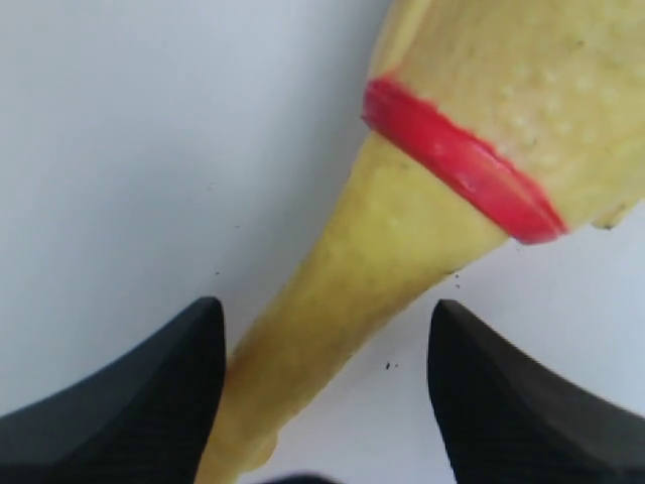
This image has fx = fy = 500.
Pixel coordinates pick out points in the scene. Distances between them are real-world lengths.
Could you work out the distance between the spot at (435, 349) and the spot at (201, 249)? Roughly 89 mm.
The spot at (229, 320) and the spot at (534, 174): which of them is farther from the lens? The spot at (229, 320).
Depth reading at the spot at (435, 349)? Roughly 110 mm.
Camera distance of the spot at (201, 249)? Roughly 167 mm.
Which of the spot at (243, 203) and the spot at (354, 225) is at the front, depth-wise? The spot at (354, 225).
